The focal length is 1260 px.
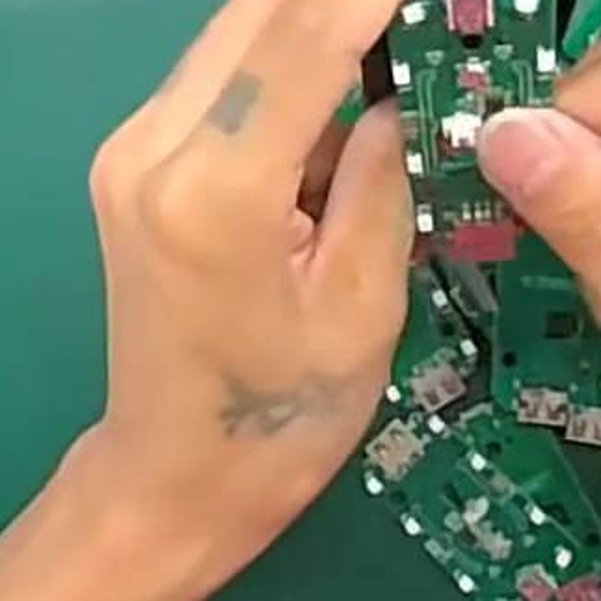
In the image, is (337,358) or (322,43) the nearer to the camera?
(322,43)

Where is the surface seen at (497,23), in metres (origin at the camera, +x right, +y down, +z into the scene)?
(0.037, -0.053, 0.235)

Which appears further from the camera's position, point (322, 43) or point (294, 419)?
point (294, 419)

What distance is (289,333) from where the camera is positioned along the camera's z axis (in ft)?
0.828

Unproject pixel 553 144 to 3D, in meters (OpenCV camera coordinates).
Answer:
(0.050, -0.031, 0.244)

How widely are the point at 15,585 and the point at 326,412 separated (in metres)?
0.086

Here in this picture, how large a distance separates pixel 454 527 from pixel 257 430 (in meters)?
0.115

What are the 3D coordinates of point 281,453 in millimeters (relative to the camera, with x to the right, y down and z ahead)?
(-4, 31, 262)

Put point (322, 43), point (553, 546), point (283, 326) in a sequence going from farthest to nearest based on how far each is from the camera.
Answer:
point (553, 546), point (283, 326), point (322, 43)

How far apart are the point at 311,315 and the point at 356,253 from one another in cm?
1.6

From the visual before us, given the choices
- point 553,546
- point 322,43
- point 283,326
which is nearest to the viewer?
point 322,43

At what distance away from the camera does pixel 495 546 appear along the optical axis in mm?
352

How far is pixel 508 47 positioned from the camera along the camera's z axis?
0.239m

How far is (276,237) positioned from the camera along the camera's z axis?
0.786 feet

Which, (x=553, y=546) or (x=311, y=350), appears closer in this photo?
(x=311, y=350)

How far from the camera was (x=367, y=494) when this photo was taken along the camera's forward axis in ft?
1.168

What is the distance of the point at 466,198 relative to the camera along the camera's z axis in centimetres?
26.5

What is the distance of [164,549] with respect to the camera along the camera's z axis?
10.81 inches

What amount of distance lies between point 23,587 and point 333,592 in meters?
0.101

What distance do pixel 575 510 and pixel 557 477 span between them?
0.011 m

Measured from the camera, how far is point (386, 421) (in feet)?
1.156

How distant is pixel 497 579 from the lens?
1.160 feet
